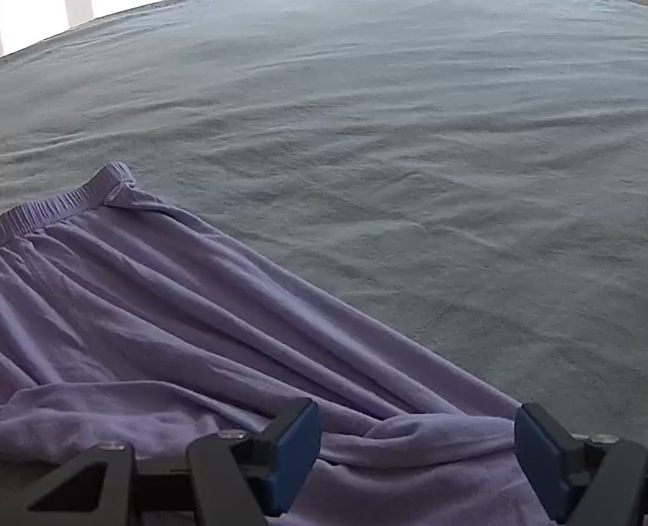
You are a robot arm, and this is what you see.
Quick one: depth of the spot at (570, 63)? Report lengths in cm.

I'd say 62.4 centimeters.

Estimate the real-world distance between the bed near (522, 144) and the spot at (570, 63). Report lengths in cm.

Around 29.2 centimeters, point to point.

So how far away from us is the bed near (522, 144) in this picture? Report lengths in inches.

Roughly 16.8 inches from the viewpoint.

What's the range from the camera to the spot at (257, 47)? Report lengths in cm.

72.2 centimeters, roughly.

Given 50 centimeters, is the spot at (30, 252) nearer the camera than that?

yep

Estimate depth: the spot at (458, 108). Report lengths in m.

Depth: 0.491 meters.

